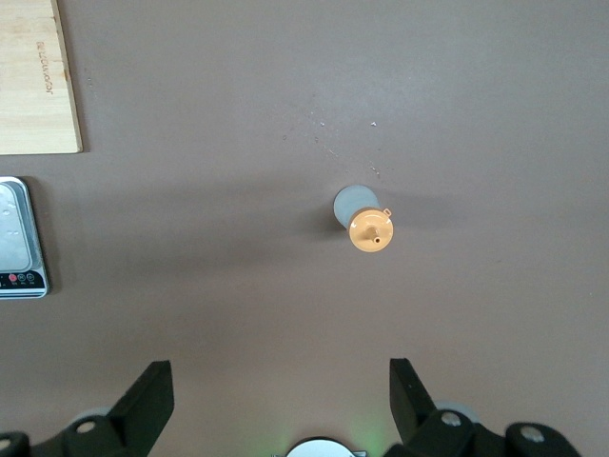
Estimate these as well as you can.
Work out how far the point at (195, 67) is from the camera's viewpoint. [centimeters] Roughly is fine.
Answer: Approximately 55 centimeters
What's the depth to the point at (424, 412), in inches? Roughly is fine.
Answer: Approximately 4 inches
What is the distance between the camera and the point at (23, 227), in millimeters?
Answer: Approximately 574 millimeters
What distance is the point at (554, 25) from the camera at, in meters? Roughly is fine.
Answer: Approximately 0.53 meters
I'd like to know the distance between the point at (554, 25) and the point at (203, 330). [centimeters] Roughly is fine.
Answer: Approximately 73 centimeters
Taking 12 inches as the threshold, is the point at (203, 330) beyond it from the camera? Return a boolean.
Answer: True
